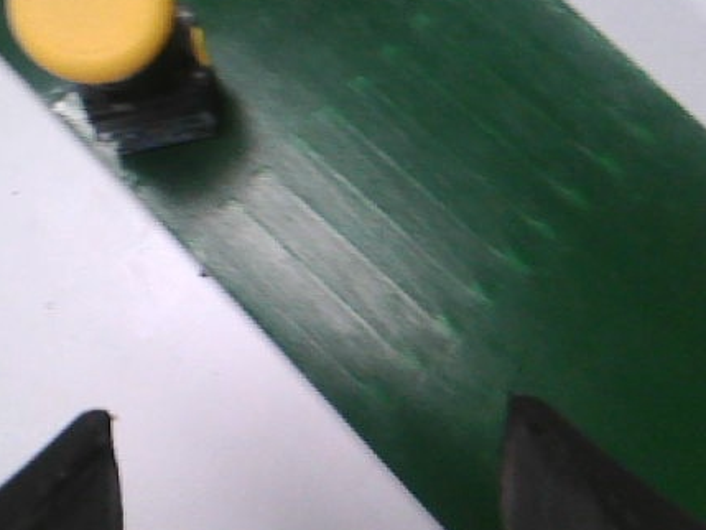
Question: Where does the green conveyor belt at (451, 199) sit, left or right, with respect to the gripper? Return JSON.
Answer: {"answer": "right"}

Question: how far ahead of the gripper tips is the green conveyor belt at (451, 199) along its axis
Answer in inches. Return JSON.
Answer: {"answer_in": 5.8}

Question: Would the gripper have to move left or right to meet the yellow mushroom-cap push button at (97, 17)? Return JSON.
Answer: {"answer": "left"}

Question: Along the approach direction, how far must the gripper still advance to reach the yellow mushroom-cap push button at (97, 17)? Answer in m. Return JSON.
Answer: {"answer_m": 0.063}

